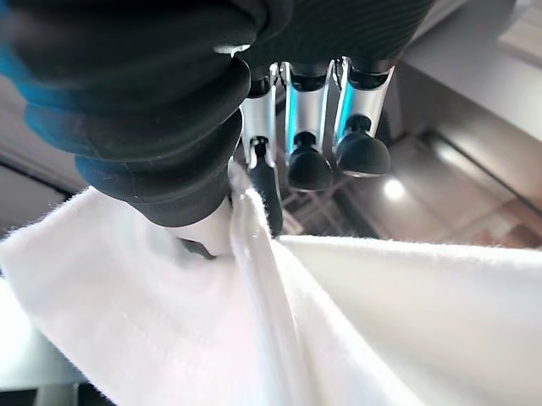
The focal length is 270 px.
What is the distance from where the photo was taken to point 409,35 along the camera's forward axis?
7.8 centimetres

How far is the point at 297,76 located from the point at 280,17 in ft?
0.28

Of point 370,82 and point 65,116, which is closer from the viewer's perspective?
point 65,116

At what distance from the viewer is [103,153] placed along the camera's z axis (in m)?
0.06

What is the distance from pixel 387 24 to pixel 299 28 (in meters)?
0.02

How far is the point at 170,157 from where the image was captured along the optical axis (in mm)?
72

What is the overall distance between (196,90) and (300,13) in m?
0.04

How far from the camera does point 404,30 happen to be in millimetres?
76

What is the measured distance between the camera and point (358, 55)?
8.7 centimetres

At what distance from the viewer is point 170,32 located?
0.05 metres

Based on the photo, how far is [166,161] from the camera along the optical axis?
72 millimetres

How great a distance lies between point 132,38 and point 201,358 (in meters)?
0.09

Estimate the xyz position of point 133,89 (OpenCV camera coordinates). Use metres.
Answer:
(-0.025, -0.025, 0.053)

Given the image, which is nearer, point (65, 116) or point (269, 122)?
point (65, 116)

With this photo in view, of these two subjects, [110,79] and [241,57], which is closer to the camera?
[110,79]

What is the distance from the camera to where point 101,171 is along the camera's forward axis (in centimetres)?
7.4

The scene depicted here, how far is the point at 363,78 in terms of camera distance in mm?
115

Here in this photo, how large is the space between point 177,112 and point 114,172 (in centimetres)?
2.8

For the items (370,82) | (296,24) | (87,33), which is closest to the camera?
(87,33)

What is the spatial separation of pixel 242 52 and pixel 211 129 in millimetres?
31

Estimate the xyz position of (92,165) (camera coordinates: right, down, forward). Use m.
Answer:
(-0.046, -0.014, 0.074)

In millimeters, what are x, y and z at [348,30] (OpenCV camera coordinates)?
(25, -52, 75)

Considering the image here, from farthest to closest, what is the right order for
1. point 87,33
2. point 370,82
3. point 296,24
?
1. point 370,82
2. point 296,24
3. point 87,33
